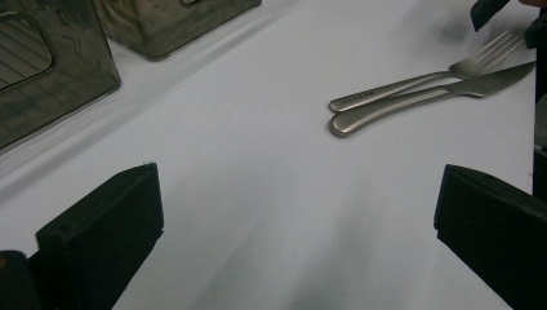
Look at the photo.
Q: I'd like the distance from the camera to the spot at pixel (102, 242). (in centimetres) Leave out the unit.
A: 6
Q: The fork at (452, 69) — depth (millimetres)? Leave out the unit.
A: 248
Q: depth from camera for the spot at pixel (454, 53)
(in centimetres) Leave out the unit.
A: 27
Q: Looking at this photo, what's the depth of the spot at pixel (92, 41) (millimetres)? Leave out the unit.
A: 166
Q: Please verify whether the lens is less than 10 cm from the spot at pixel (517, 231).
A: Yes
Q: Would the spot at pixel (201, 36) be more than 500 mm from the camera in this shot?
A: No
